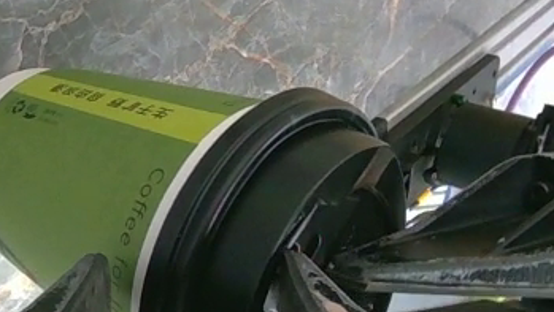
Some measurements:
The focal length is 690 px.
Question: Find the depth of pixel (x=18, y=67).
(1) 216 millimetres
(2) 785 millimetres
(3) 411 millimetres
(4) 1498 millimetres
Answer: (1) 216 millimetres

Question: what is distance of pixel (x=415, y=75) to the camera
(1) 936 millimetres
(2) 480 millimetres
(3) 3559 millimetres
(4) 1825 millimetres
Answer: (2) 480 millimetres

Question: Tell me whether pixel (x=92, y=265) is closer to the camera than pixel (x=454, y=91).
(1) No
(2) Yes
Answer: (2) Yes

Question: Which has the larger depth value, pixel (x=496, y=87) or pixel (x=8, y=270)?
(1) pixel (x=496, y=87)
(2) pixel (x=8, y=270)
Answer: (1) pixel (x=496, y=87)

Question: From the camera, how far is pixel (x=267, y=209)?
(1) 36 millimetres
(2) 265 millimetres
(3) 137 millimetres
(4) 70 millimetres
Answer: (3) 137 millimetres

